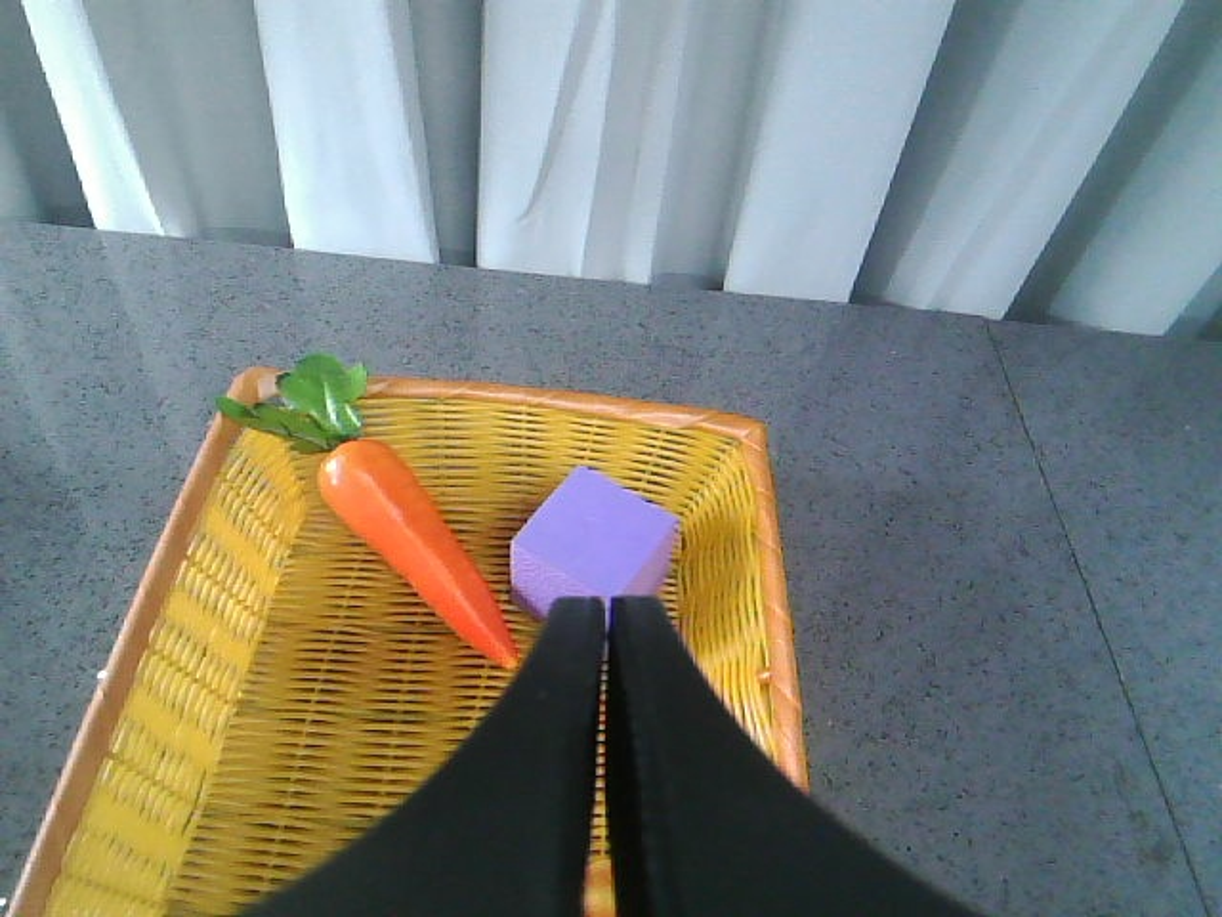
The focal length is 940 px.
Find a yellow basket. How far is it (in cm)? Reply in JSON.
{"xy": [764, 554], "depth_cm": 46.7}
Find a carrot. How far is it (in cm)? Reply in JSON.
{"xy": [411, 547], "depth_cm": 46.4}
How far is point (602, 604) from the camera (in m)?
0.110
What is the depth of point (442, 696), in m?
0.459
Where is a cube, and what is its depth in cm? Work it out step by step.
Pixel: (590, 539)
Endpoints: (529, 519), (655, 595)
Apparent span = √((655 − 529)² + (595 − 519)²) = 147 px
Physical span ≈ 7.7 cm
Distance from the camera = focal length × physical span / apparent span = 940 × 7.7 / 147 = 49.2 cm
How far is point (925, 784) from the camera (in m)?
0.468
